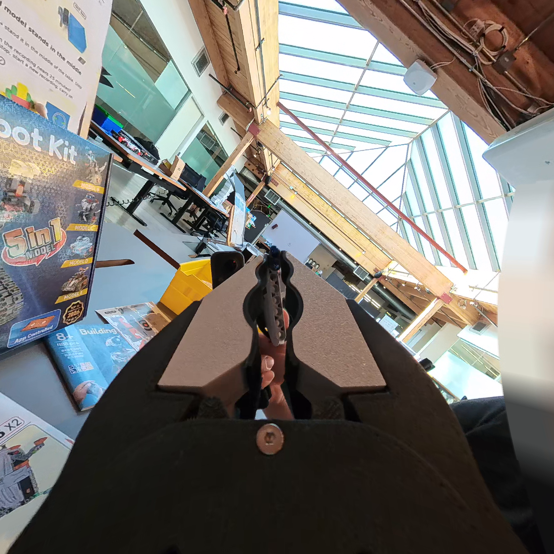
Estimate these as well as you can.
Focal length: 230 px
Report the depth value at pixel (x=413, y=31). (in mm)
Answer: Roughly 1852 millimetres from the viewpoint.
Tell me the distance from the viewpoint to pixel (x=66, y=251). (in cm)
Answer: Approximately 25.7 centimetres.
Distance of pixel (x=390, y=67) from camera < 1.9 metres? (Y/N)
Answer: N
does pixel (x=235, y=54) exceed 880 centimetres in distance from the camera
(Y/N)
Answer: N
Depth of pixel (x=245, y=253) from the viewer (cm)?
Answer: Around 141.1 centimetres.
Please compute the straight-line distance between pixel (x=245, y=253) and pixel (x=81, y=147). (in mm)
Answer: 1169 millimetres or so.
